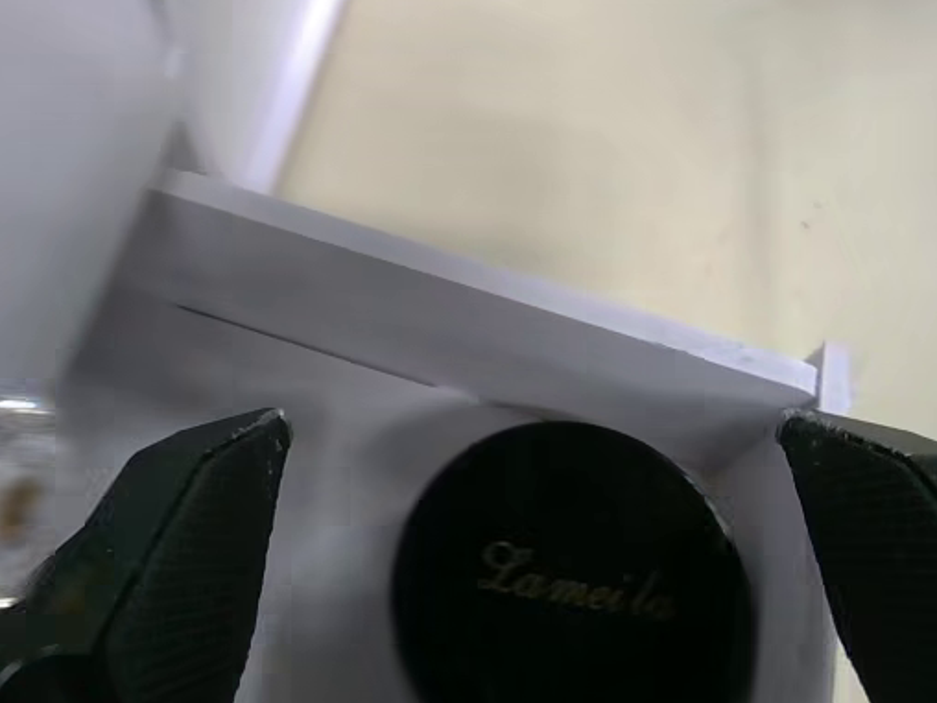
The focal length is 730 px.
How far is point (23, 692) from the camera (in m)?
0.049
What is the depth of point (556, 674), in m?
0.086
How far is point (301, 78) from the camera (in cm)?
18.6
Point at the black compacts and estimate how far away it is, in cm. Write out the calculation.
Position in the image: (570, 628)
Opposite edges: (418, 697), (718, 523)
Apparent size = √((718 − 418)² + (697 − 523)²) = 347 px
Actual size ≈ 4.4 cm
Depth = focal length × actual size / apparent size = 730 × 4.4 / 347 = 9.3 cm
